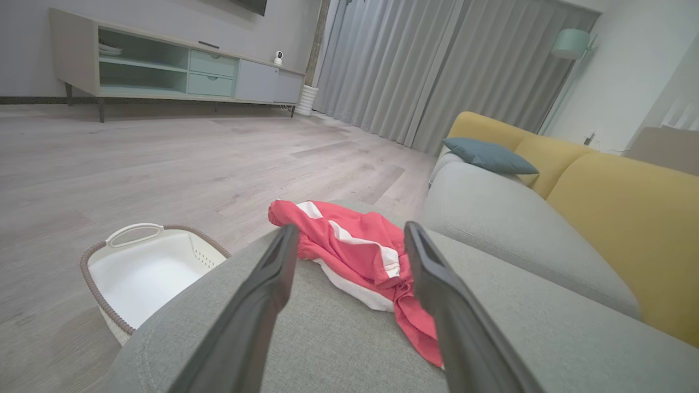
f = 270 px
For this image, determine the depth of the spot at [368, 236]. Its depth is about 0.36 m.
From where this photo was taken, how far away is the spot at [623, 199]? Estimated at 0.91 m.
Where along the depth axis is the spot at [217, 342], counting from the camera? I'd estimate 0.06 m.
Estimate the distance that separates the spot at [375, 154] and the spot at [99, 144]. I get 2.10 m.
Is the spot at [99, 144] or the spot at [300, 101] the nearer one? The spot at [99, 144] is in front.
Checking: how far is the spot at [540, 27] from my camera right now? Around 2.93 m.
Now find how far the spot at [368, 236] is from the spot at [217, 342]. Roughly 0.30 m in a straight line.
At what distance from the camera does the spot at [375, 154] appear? About 2.71 m from the camera.
